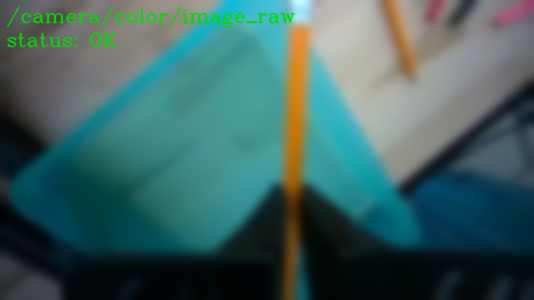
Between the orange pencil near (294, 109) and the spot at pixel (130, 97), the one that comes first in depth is the orange pencil near (294, 109).
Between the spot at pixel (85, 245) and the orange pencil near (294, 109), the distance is 162 mm.
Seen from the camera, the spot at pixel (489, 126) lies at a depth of 323 mm.
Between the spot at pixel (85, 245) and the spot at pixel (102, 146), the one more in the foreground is the spot at pixel (85, 245).
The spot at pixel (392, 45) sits 250 mm from the camera.
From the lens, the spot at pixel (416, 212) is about 340 mm away.
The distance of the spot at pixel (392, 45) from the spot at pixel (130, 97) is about 233 mm.
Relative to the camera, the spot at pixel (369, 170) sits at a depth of 278 mm.
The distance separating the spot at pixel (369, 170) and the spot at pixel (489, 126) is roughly 176 mm.
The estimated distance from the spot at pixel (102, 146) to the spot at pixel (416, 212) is 352 mm.
